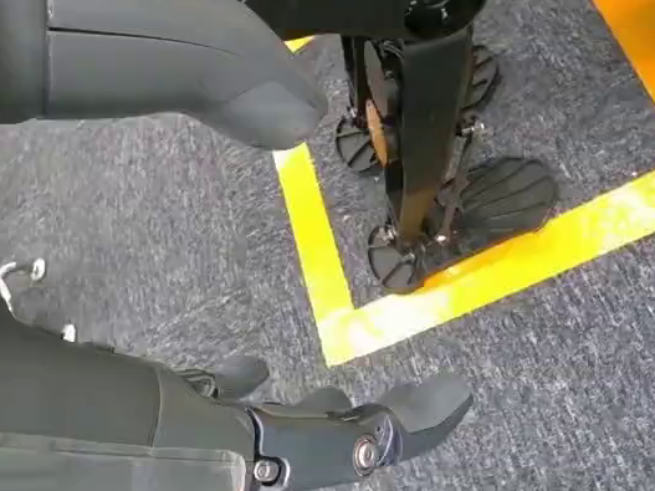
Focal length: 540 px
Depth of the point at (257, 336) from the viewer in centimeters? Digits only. 77.7
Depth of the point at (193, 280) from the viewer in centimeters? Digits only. 87.1
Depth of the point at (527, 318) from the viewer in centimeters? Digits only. 59.1
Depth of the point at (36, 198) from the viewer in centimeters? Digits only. 116.1
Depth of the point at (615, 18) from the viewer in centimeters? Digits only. 62.6
